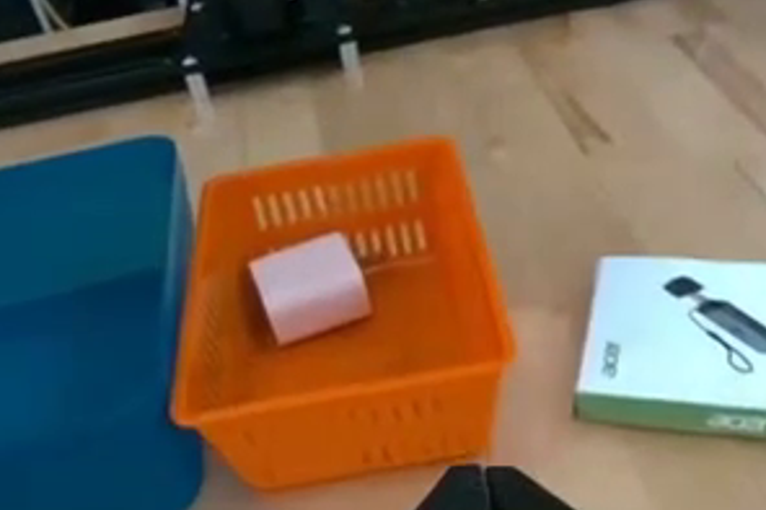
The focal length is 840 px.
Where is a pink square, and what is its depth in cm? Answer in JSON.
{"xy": [306, 286], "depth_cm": 35.4}
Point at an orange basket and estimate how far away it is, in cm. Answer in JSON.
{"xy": [345, 345], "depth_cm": 36.2}
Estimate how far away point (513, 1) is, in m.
0.579
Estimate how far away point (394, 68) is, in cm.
56.4
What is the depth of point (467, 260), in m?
0.330
